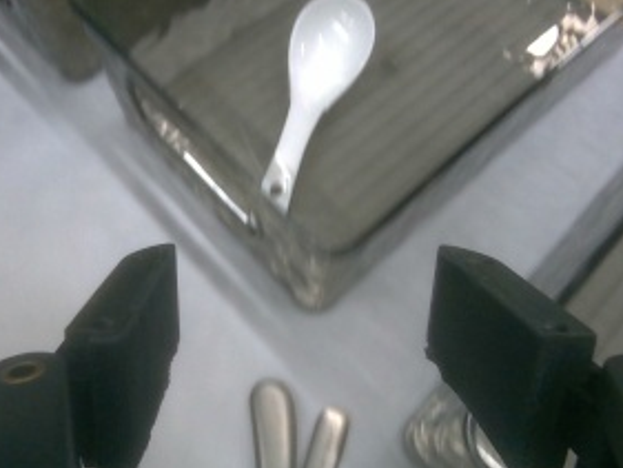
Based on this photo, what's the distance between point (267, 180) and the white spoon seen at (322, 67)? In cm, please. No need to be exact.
7 cm
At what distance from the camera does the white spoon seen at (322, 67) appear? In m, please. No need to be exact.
0.25 m
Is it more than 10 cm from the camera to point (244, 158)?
yes
